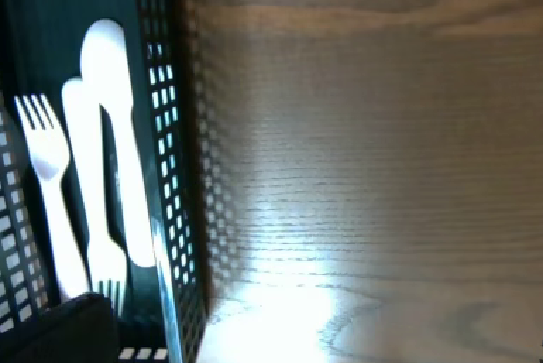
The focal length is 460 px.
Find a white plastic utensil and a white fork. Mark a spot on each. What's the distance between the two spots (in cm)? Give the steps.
White plastic utensil: at (102, 57), depth ≈ 27.1 cm
White fork: at (45, 140), depth ≈ 28.6 cm
Offset across the image ≈ 6.5 cm
Depth offset = 28.6 - 27.1 = 1.5 cm
Total distance = √(offset across the image² + depth offset²) = √(6.5² + 1.5²) = 6.7 cm
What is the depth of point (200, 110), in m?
0.290
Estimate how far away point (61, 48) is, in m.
0.275
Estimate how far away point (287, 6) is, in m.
0.271
